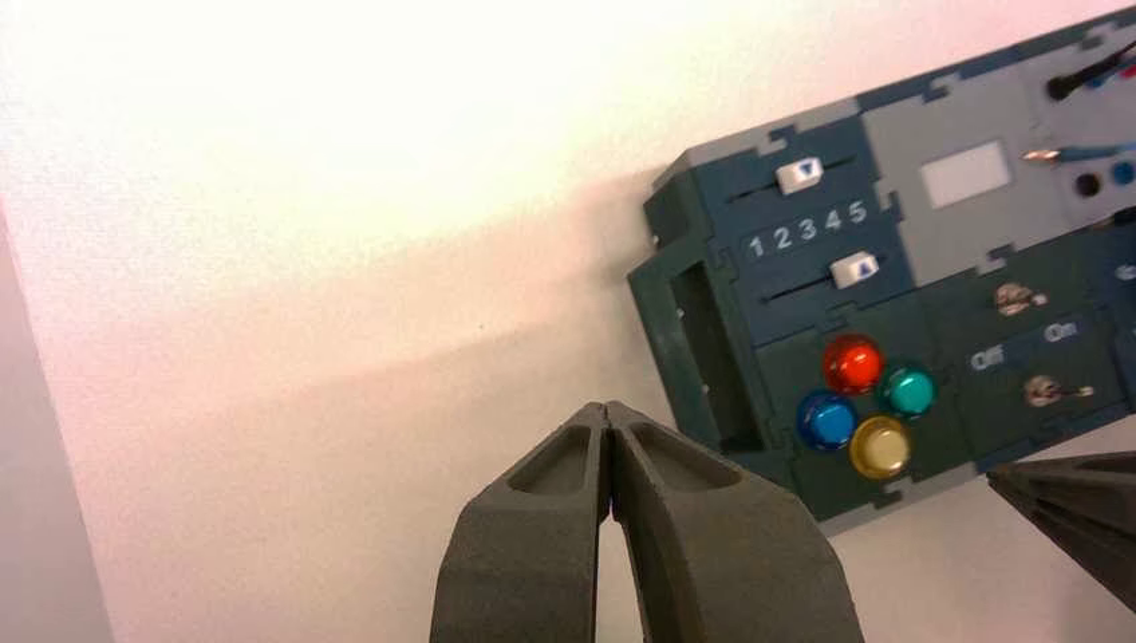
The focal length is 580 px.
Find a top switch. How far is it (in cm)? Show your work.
Position in the image: (799, 174)
Edge pixels: (778, 182), (821, 167)
Size in pixels = sqrt((821 - 778)^2 + (182 - 167)^2) = 46 px
Actual size ≈ 2.2 cm
Distance from the camera = focal length * actual size / size in pixels = 580 * 2.2 / 46 = 27.7 cm
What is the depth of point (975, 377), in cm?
31.5
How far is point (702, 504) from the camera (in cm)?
8.5
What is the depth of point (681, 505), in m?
0.086
